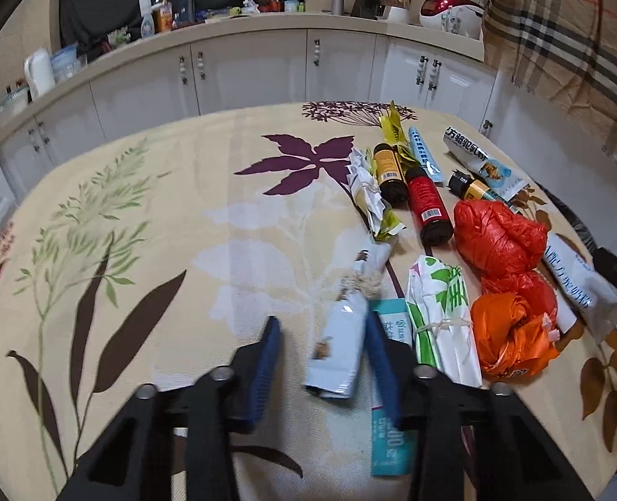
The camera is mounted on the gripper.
Of point (400, 314) and point (182, 418), which one is farther from the camera?
Answer: point (400, 314)
Tell me if point (175, 412) is nearer to the camera than 10 centimetres.
Answer: yes
Guess how far point (225, 245) is from the lens. Report lengths in centimetres.
Answer: around 16 centimetres
Point (427, 139) and point (220, 240): which is further from the camera?
Answer: point (427, 139)
